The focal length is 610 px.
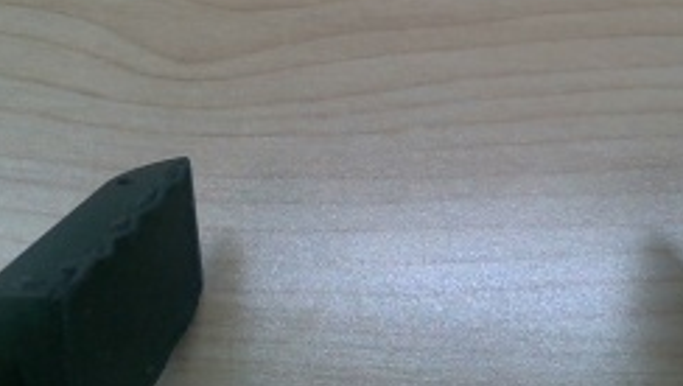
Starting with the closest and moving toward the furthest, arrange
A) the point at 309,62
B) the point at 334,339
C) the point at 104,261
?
1. the point at 104,261
2. the point at 334,339
3. the point at 309,62

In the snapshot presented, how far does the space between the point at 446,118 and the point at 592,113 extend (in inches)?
1.13

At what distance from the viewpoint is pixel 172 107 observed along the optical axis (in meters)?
0.123

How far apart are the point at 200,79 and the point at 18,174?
38 millimetres

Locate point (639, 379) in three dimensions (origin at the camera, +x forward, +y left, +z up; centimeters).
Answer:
(9.6, -4.8, -3.0)

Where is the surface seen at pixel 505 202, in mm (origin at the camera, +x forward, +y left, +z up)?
(109, -30, -2)

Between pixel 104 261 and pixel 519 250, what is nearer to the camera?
pixel 104 261

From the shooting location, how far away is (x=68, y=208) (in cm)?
11.5

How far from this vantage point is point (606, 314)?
10.0 cm

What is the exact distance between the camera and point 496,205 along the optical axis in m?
0.109

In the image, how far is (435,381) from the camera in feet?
0.324

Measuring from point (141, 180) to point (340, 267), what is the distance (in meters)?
0.039

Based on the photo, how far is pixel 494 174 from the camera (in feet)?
0.367

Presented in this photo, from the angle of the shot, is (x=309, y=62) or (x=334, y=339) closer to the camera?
(x=334, y=339)

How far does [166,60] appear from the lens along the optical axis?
0.128 meters

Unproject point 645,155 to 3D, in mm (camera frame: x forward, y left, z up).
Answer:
(111, -58, 7)

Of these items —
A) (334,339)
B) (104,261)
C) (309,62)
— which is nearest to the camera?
(104,261)

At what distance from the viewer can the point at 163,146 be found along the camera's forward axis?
11.9 cm

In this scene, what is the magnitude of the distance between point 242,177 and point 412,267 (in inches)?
1.41

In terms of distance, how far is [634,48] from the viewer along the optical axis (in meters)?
0.120

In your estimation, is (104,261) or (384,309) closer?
(104,261)

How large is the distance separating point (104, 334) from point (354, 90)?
0.233 feet

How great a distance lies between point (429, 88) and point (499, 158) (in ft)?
0.066
